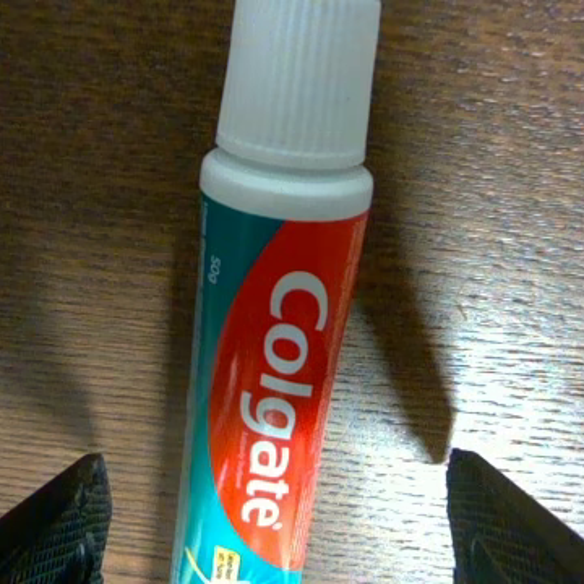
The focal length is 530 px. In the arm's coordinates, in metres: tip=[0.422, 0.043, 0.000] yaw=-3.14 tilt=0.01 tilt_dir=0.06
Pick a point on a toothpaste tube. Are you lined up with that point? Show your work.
Toothpaste tube: pixel (286, 177)
Where the gripper would land: (263, 483)
Error right in the picture ≈ 0.003 m
Error up in the picture ≈ 0.058 m
Picture right, in the arm's axes = (cos(yaw), sin(yaw)) = (cos(-3.14), sin(-3.14)) = (-1.000, -0.002)
Picture up, in the arm's axes = (-sin(yaw), cos(yaw)) = (0.002, -1.000)
Move = error right · picture right + error up · picture up = 0.003 · (-1.000, -0.002) + 0.058 · (0.002, -1.000) = (-0.003, -0.058) m
Goal = tip + move = (0.422, 0.043) + (-0.003, -0.058) = (0.419, -0.015) m
Distance to move = √((-0.003)² + (-0.058)²) = 0.058 m
Lined up (within 0.02 m)? 0.058 ≥ 0.02, so no
